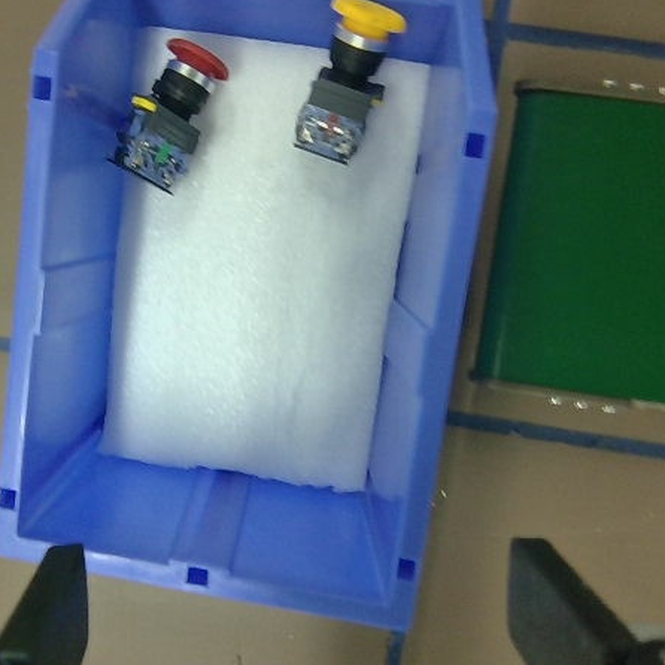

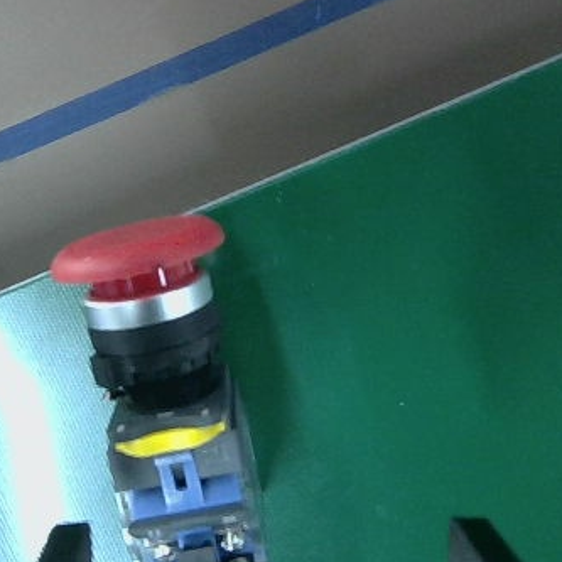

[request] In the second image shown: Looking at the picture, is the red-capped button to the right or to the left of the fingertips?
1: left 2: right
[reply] 1
